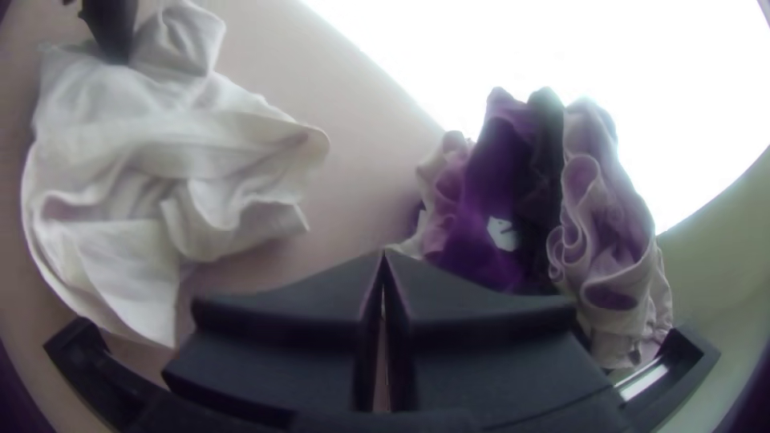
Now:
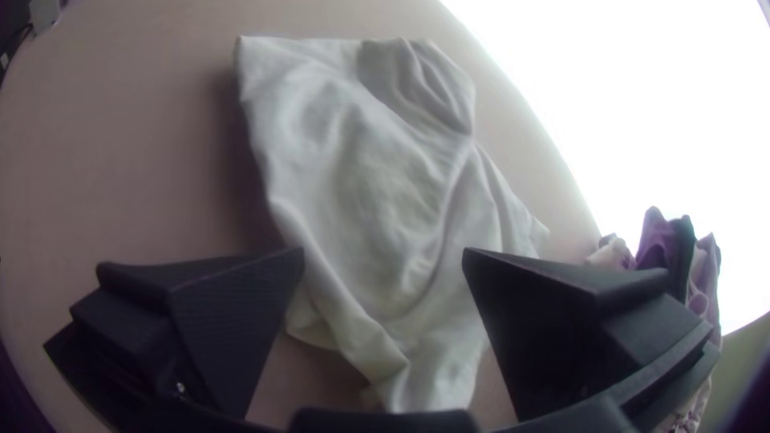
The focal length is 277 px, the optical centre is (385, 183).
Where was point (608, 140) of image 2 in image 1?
[449, 50]
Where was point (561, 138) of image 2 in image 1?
[388, 57]
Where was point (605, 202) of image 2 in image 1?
[465, 115]
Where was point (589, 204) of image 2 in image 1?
[435, 116]
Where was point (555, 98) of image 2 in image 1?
[381, 22]
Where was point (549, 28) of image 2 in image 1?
out of view
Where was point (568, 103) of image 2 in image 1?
[396, 23]
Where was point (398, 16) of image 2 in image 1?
out of view
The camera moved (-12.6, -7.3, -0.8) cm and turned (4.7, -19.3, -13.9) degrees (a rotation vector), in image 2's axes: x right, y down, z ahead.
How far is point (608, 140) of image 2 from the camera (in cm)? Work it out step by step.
Match in image 1: (449, 50)
Lens distortion: too large to triangulate
Estimated depth ≈ 41.3 cm
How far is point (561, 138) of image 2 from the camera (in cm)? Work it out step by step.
Match in image 1: (388, 57)
Lens distortion: too large to triangulate
Estimated depth ≈ 43.5 cm
